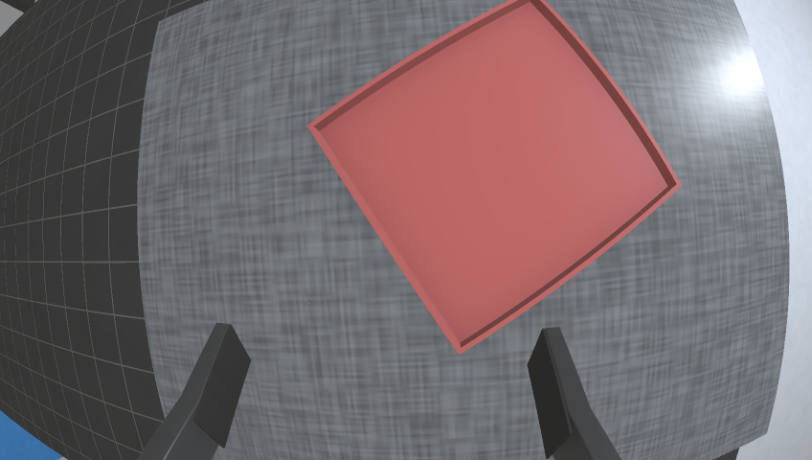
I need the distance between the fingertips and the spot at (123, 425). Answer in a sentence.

I estimate 13.5 inches.

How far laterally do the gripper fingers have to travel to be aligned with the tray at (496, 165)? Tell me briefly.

Probably 2.4 inches to the right.

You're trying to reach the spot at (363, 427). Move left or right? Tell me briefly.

Left.

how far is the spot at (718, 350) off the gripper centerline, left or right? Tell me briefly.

Maybe 9.8 inches to the right.

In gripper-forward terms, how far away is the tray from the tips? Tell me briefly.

5.1 inches forward.

